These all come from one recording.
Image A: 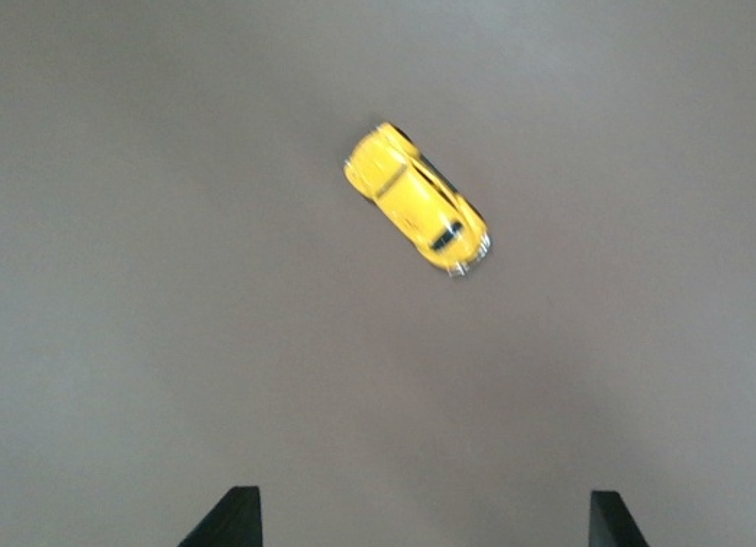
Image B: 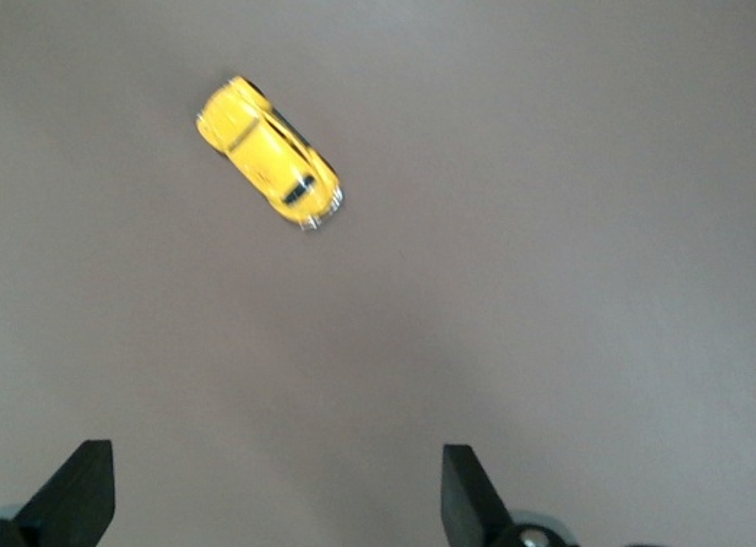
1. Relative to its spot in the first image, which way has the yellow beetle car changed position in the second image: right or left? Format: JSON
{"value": "left"}
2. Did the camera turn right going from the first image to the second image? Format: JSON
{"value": "yes"}
